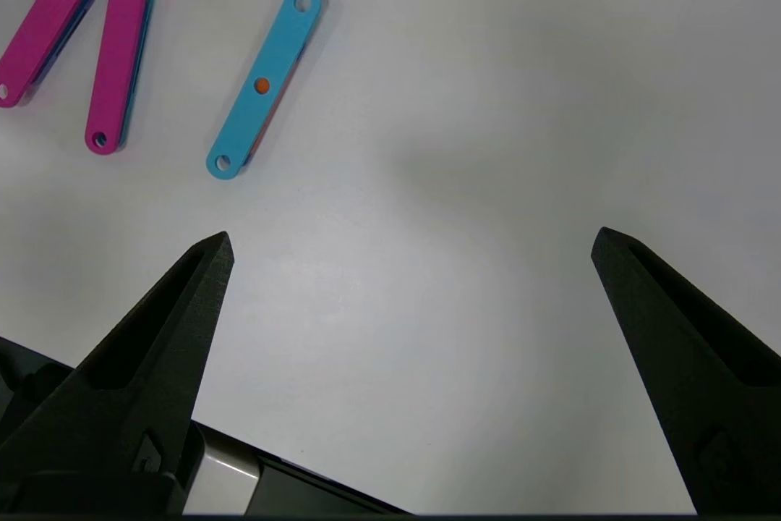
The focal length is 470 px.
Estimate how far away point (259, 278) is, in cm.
30.3
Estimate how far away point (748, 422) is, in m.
0.071
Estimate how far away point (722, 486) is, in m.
0.078
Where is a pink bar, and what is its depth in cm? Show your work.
Pixel: (17, 60)
Edges: (13, 37), (46, 57)
Apparent size = sqrt((46 - 13)**2 + (57 - 37)**2) = 39 px
Actual size ~ 2.2 cm
Depth = focal length * actual size / apparent size = 470 * 2.2 / 39 = 26.5 cm
